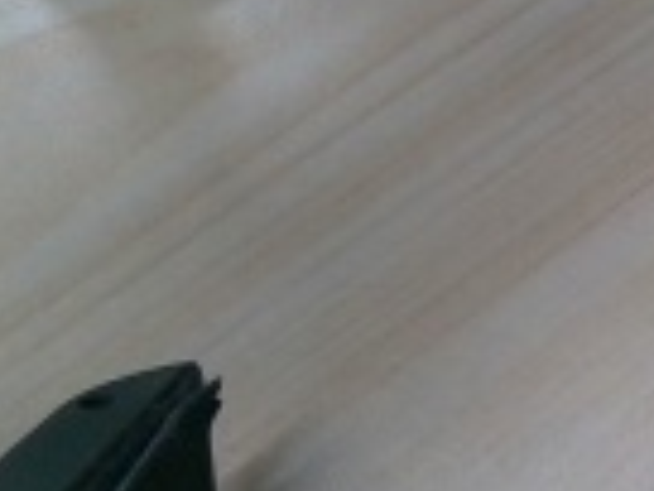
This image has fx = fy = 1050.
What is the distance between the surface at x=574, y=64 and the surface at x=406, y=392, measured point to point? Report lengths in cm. about 5.1 cm
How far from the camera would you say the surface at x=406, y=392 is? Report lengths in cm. about 11.2 cm
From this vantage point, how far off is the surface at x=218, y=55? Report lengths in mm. about 144 mm
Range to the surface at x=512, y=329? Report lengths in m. about 0.115 m
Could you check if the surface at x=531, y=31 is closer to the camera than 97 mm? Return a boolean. false
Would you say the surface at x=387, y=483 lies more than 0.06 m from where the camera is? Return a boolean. true
